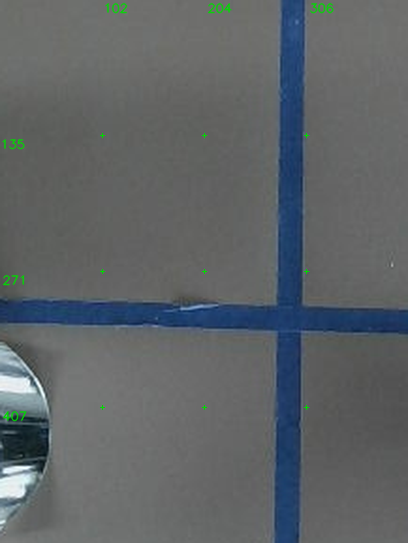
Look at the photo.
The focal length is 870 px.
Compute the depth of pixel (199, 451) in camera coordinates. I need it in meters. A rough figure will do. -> 0.34 metres
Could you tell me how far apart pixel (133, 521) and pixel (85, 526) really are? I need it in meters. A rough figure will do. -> 0.02 metres
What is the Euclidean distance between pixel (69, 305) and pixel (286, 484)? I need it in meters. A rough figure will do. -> 0.11 metres
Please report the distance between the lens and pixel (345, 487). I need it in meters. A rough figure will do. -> 0.34 metres
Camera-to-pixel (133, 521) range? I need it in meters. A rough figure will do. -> 0.34 metres
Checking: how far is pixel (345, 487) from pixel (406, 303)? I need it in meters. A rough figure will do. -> 0.08 metres
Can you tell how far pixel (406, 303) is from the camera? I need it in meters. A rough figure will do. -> 0.35 metres
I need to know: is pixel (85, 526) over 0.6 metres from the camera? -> No
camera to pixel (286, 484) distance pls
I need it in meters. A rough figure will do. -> 0.34 metres
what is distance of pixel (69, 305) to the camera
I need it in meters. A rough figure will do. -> 0.35 metres
